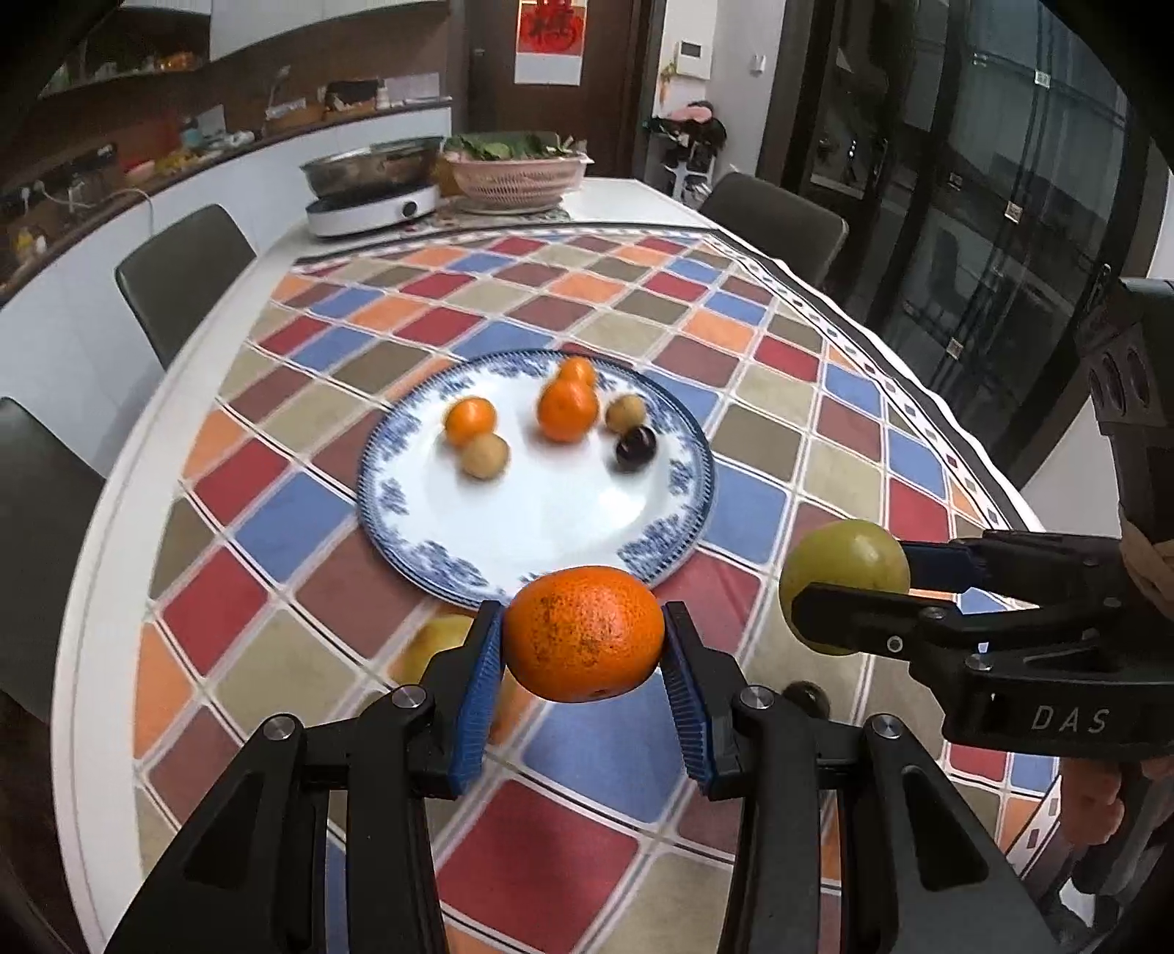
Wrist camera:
Width across the orange at x=585, y=630, please. In millimeters, please.
Answer:
39 millimetres
How far does the green round fruit at x=858, y=555 sit from the blue-patterned white plate at x=470, y=541? In millimeters, please.
Answer:
184 millimetres
I need to know which is nearer the camera, the blue-patterned white plate at x=470, y=541 or the green round fruit at x=858, y=555.
Answer:
the green round fruit
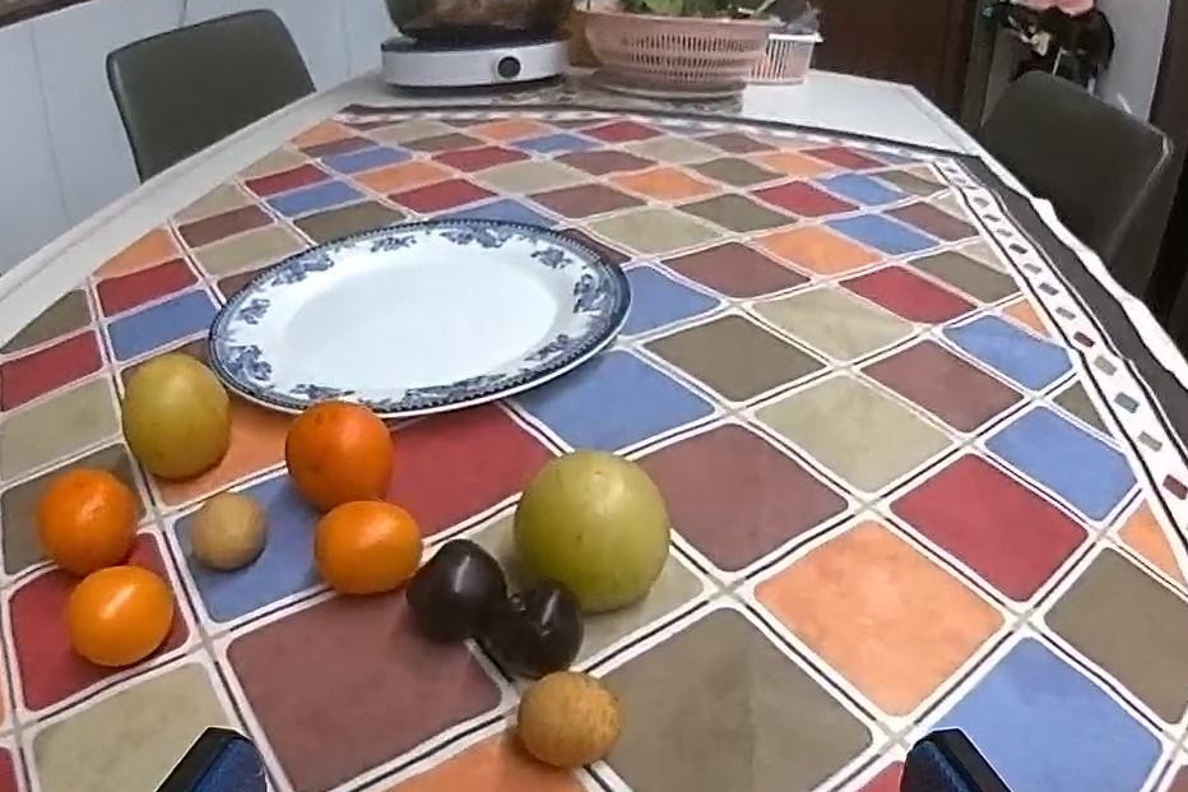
Width across the small speckled tan fruit at x=567, y=719, please. In millimeters, please.
Answer:
27 millimetres
How far does the orange at x=369, y=541 sit from the small speckled tan fruit at x=567, y=719? In millimeters, please.
Answer:
87 millimetres
I need to know which is nearer the camera, the small speckled tan fruit at x=567, y=719 or the orange at x=369, y=541.
Answer:
the small speckled tan fruit
